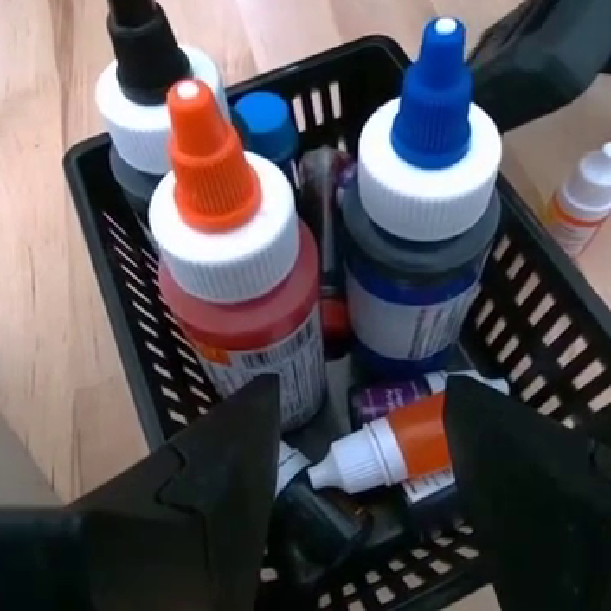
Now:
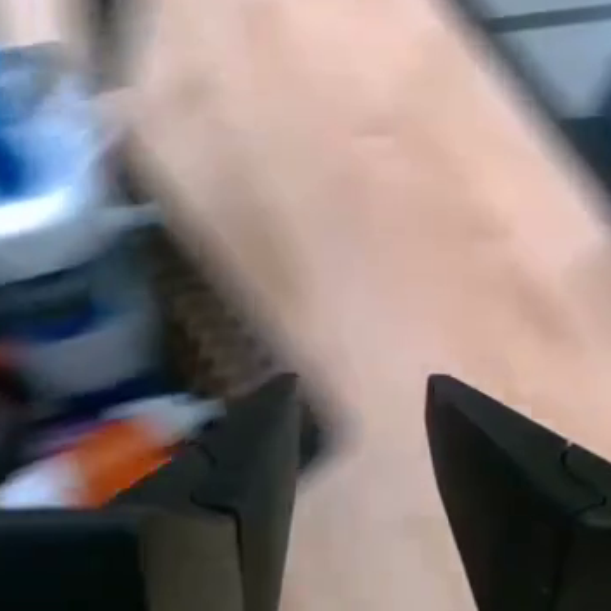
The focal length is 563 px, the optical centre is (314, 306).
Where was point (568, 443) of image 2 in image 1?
on the gripper
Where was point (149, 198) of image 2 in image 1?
hidden
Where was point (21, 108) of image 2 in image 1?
moved
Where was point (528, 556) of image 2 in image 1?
on the gripper
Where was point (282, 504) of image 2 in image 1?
on the gripper
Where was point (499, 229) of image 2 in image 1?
out of view
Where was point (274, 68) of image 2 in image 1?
hidden
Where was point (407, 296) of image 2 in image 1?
out of view
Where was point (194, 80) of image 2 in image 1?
hidden
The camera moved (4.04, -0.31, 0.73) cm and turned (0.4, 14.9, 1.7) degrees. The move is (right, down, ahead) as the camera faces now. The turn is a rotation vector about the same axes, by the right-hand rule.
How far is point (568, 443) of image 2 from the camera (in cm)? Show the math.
Same point in image 1: it moves with the camera, so can't triangulate
Depth ≈ 7.6 cm
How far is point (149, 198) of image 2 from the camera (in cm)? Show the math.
Same point in image 1: hidden, so can't triangulate
Depth ≈ 21.8 cm
